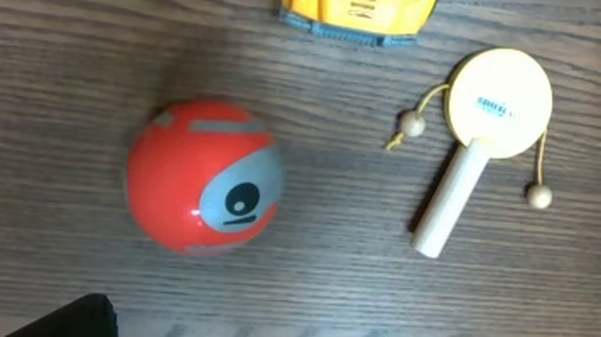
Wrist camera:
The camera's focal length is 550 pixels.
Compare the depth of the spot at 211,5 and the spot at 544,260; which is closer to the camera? The spot at 211,5.
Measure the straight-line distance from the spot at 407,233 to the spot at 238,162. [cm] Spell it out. Ten centimetres.
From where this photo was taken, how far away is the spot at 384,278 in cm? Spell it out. Twenty-seven centimetres.
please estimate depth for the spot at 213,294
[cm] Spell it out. Twenty-seven centimetres.
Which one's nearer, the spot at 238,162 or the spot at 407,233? The spot at 238,162.
